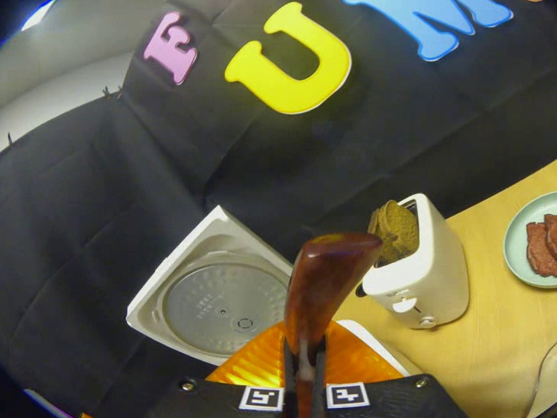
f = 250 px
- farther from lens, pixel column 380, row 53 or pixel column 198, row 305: Pixel column 380, row 53
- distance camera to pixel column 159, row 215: 102 cm
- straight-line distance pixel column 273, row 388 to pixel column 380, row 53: 59 cm
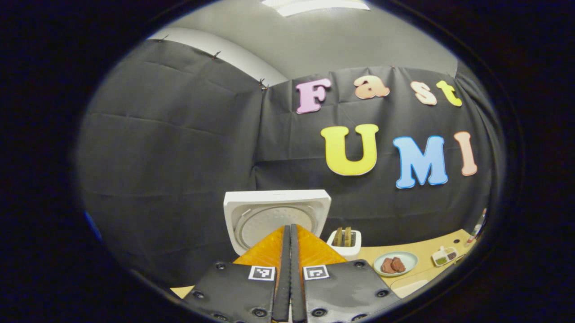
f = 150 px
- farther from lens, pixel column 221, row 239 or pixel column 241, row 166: Pixel column 241, row 166
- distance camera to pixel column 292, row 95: 111 cm
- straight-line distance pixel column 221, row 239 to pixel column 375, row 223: 97 cm
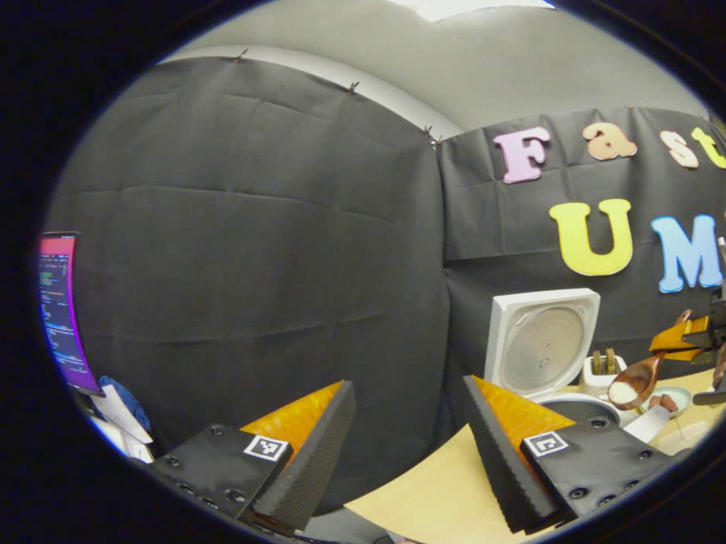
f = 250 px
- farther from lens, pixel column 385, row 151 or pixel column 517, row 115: Pixel column 517, row 115
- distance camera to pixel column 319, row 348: 72 cm
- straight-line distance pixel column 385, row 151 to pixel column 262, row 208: 68 cm
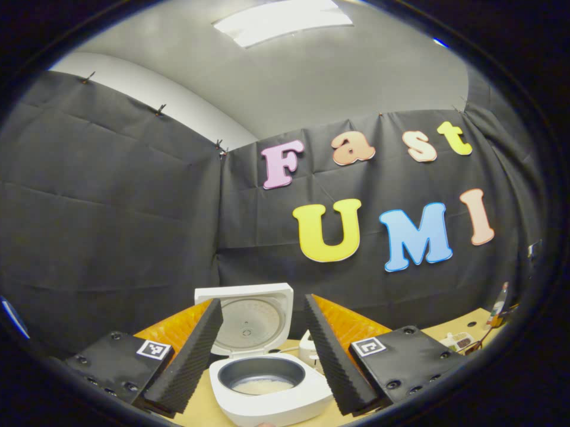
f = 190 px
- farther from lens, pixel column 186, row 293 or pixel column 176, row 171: Pixel column 176, row 171
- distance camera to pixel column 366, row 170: 93 cm
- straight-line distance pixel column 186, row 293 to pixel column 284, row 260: 59 cm
